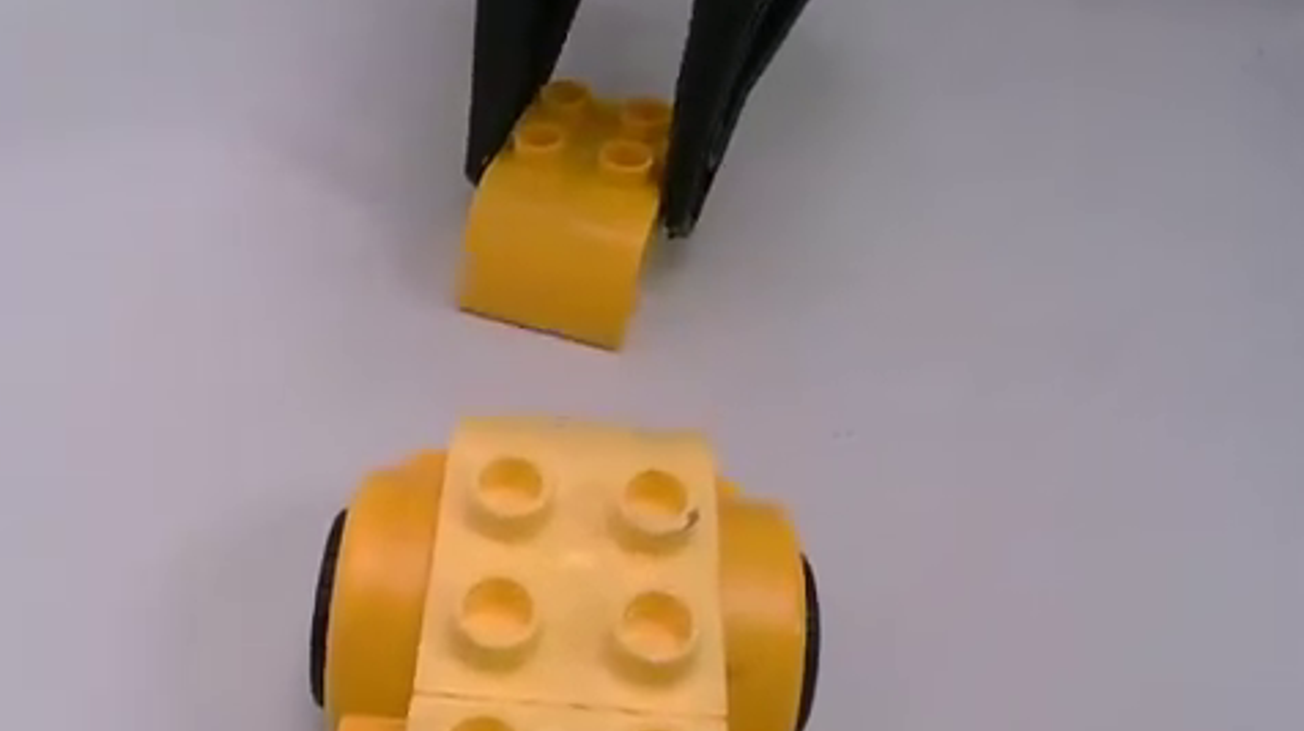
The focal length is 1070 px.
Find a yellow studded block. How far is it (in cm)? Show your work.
Location: (562, 223)
Edge pixels: (480, 185), (652, 230)
Size in pixels = sqrt((652 - 480)^2 + (230 - 185)^2) = 178 px
Actual size ≈ 3.2 cm
Distance = focal length * actual size / size in pixels = 1070 * 3.2 / 178 = 19.2 cm
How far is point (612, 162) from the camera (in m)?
0.195
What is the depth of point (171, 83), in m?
0.243
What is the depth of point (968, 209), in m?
0.232
